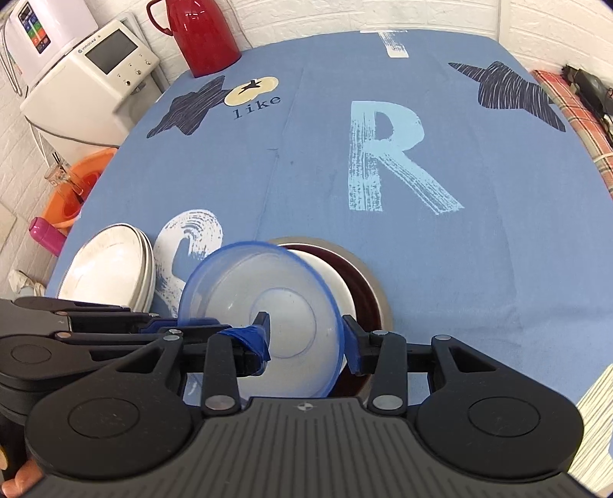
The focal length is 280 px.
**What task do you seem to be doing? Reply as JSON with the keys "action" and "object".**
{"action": "stacking or unstacking", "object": "bowls"}

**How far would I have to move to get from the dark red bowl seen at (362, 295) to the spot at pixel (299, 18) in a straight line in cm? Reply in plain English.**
Looks like 70.6 centimetres.

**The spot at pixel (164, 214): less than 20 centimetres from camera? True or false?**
false

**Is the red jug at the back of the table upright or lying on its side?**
Upright

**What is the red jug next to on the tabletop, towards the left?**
The red jug is next to a white appliance with a dark display.

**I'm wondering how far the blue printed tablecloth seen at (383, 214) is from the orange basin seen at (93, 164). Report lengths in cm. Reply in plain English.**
Estimated: 92.8 centimetres.

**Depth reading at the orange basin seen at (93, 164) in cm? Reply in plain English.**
I'd estimate 71.8 centimetres.

